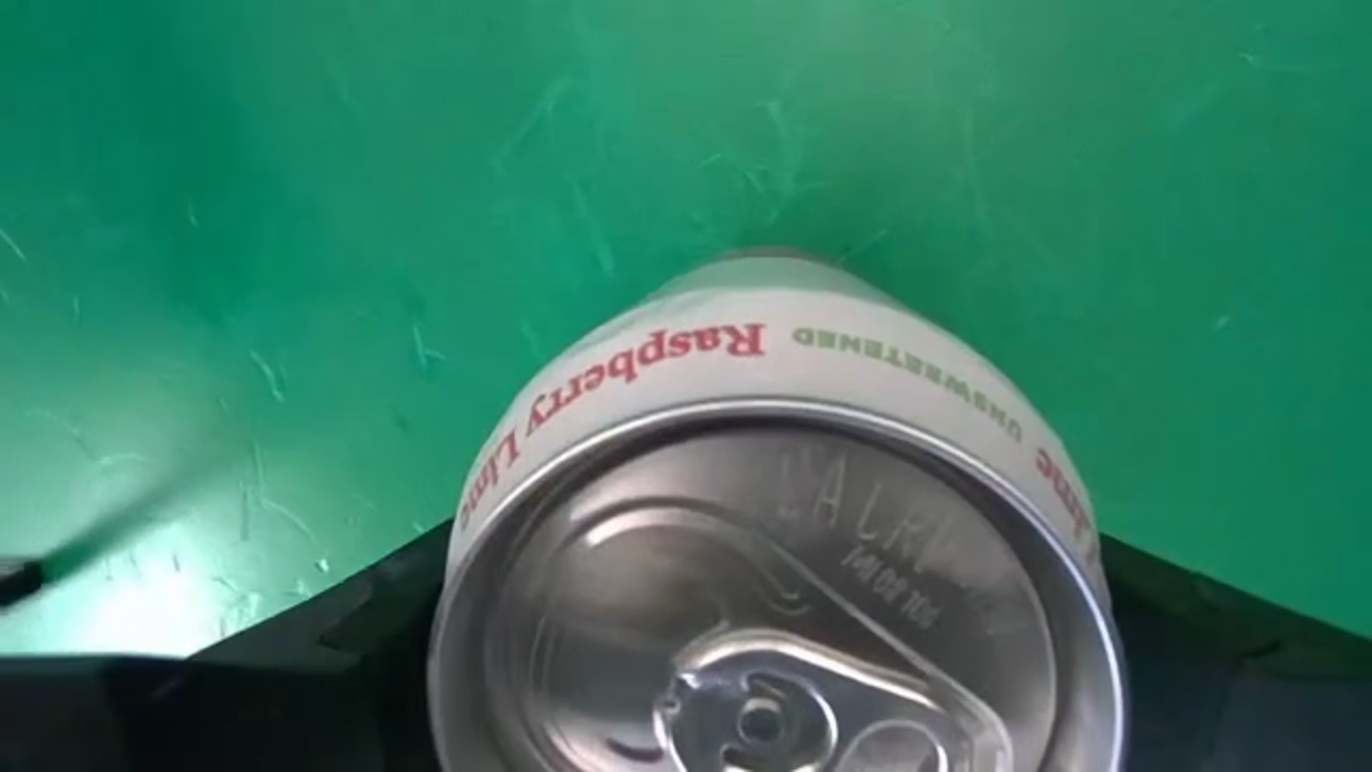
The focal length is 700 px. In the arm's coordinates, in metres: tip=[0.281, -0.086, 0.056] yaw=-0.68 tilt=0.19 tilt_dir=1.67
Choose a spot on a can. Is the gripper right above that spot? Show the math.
Can: pixel (774, 582)
Going straight down, the gripper lands at: (756, 513)
Offset right in the image ≈ 0.004 m
Offset up in the image ≈ 0.009 m, after correcting for the viewing angle (in raw pixels, the point is below the landing spot)
Image right, in the arm's axes = (cos(yaw), sin(yaw)) = (cos(-0.68), sin(-0.68)) = (0.778, -0.629)
Image up, in the arm's axes = (-sin(yaw), cos(yaw)) = (0.629, 0.778)
Move = offset right * image right + offset up * image up = 0.004 * (0.778, -0.629) + 0.009 * (0.629, 0.778) = (0.009, 0.004) m
Goal = tip + move = (0.281, -0.086) + (0.009, 0.004) = (0.290, -0.082) m
Length of the move = sqrt(0.009^2 + 0.004^2) = 0.010 m
Lined up (within 0.02 m)? 0.010 < 0.02, so yes
